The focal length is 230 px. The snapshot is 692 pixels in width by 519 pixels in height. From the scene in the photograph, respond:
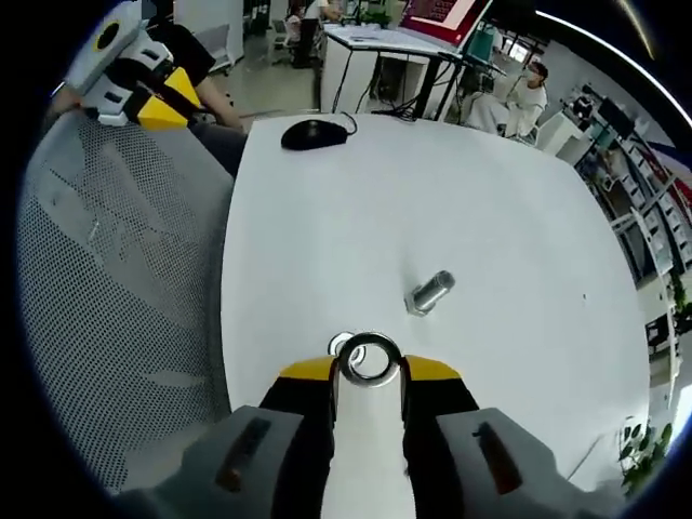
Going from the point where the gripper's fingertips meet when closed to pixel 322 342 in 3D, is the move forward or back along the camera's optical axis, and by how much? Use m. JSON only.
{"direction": "forward", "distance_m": 0.084}

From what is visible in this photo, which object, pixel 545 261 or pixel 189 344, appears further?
pixel 545 261

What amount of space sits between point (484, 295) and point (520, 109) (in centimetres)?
226.8

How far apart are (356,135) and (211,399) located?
18.13 inches

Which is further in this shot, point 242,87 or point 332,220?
point 242,87

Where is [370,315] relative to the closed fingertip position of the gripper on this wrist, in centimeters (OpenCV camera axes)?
(-0.2, 0.4, 10.4)

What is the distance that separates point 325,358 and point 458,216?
29.2cm

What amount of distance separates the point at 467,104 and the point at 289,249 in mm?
2462

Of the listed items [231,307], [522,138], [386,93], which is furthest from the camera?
[386,93]

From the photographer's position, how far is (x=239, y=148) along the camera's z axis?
593mm

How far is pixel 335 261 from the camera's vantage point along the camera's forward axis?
25.6 cm

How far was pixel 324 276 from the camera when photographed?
0.246 m

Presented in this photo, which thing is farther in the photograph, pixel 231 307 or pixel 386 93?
pixel 386 93

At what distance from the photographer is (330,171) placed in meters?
0.325

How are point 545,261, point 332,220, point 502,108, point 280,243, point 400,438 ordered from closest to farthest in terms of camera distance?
1. point 400,438
2. point 280,243
3. point 332,220
4. point 545,261
5. point 502,108

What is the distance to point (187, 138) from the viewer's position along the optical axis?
20.2 cm

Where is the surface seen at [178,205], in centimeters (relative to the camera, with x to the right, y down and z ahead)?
(-21.1, -6.0, 19.7)

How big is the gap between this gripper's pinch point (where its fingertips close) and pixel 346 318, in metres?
0.103

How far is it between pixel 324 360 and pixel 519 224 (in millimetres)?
401

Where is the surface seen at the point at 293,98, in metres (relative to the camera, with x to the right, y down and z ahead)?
(-0.753, -1.769, 2.014)

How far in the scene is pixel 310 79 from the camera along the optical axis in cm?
237.4

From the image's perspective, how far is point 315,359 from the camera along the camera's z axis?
4.02 inches

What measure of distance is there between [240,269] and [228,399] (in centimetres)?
14.9

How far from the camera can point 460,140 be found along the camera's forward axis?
1.455 feet

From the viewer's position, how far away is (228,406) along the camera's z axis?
0.176 m

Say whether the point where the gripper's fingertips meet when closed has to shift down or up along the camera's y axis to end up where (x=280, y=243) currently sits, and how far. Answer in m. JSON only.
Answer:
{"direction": "up", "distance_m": 0.072}

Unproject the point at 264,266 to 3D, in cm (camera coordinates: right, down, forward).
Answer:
(-10.9, 1.0, 24.1)
